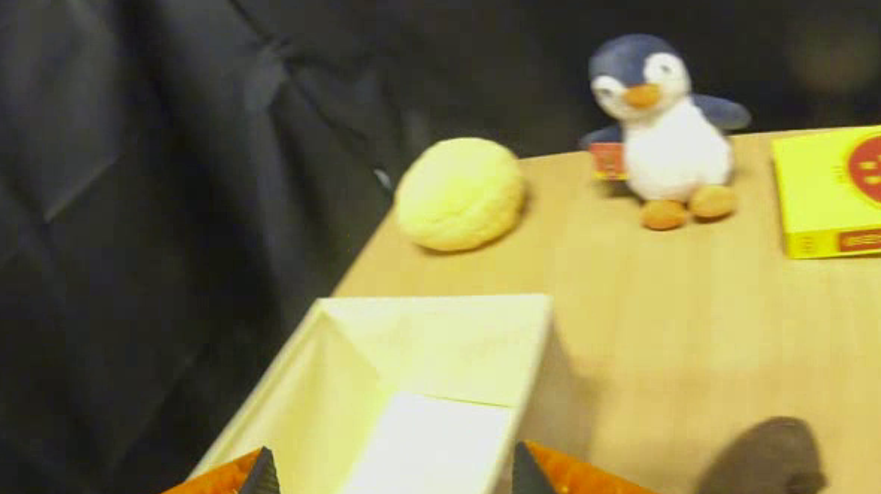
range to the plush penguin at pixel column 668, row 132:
42 cm.
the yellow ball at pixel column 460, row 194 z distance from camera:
56 cm.
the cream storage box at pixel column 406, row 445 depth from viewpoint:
41 cm.
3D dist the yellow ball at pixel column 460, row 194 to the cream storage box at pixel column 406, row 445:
32 cm.
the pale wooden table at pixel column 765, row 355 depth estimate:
31 cm.
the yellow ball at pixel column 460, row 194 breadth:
16 cm.
